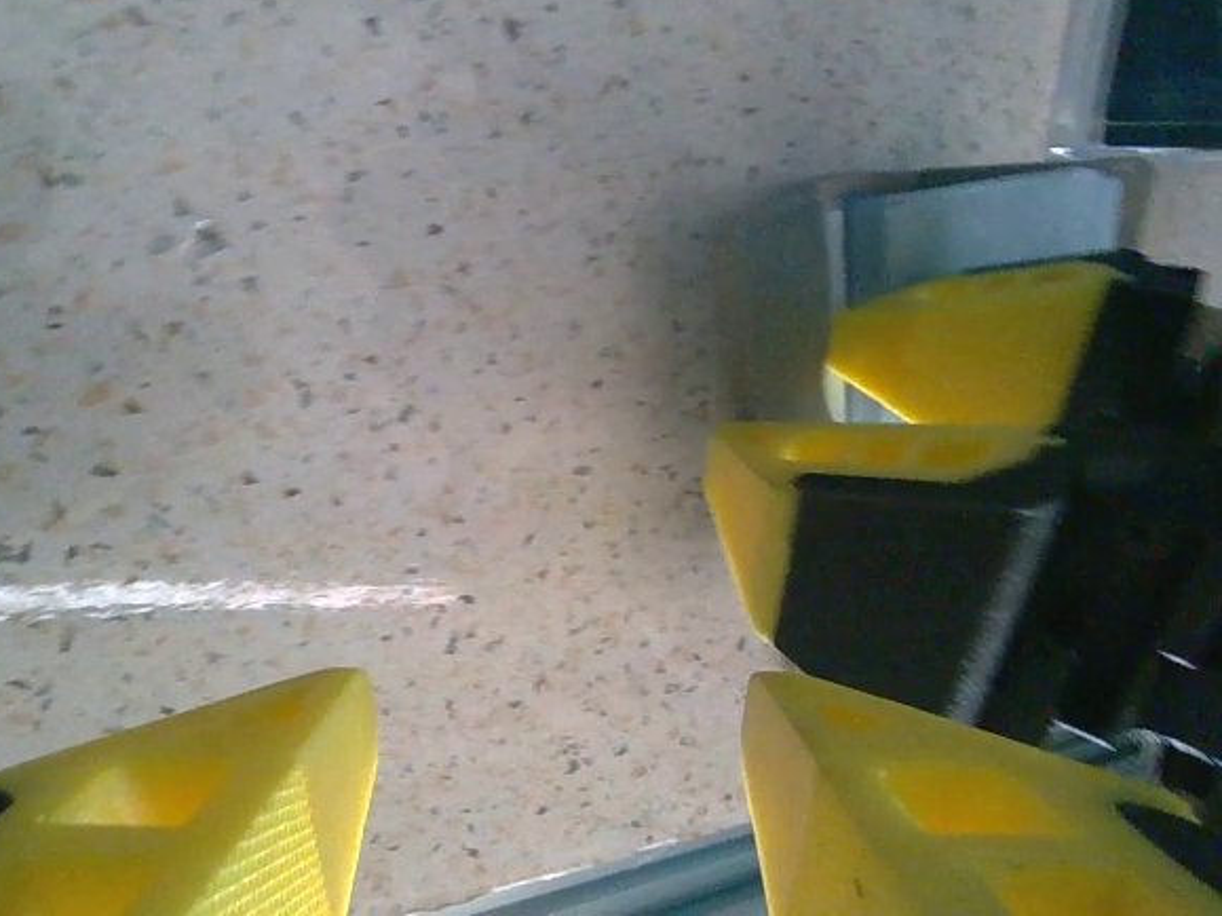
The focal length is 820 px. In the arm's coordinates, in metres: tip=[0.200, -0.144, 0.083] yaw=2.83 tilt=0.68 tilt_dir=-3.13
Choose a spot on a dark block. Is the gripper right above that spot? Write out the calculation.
Dark block: pixel (906, 589)
Going straight down, the gripper lands at: (311, 507)
Error right in the picture ≈ 0.064 m
Error up in the picture ≈ -0.003 m
Picture right, in the arm's axes = (cos(yaw), sin(yaw)) = (cos(2.83), sin(2.83)) = (-0.952, 0.307)
Picture up, in the arm's axes = (-sin(yaw), cos(yaw)) = (-0.307, -0.952)
Move = error right * picture right + error up * picture up = 0.064 * (-0.952, 0.307) + (-0.003) * (-0.307, -0.952) = (-0.060, 0.023) m
Goal = tip + move = (0.200, -0.144) + (-0.060, 0.023) = (0.140, -0.121) m
Length of the move = sqrt((-0.060)^2 + 0.023^2) = 0.064 m
Lined up (within 0.02 m)? 0.064 >= 0.02, so no
